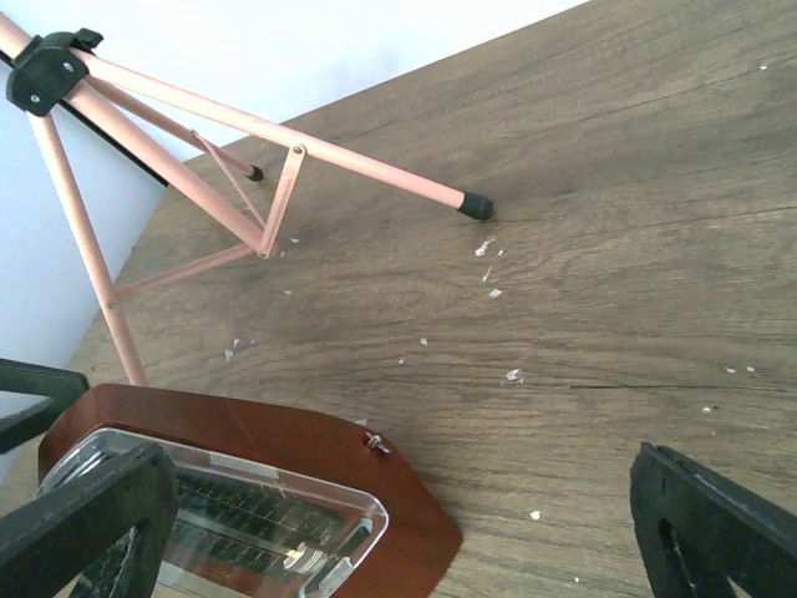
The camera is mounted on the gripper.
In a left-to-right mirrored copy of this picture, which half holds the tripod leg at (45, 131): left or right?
right
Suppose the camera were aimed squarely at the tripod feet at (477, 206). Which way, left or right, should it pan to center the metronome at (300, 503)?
left
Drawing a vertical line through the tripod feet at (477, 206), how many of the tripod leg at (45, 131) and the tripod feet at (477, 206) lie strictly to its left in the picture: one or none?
one
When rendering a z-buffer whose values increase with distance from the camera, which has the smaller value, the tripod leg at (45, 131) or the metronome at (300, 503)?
the metronome
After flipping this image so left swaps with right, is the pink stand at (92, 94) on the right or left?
right
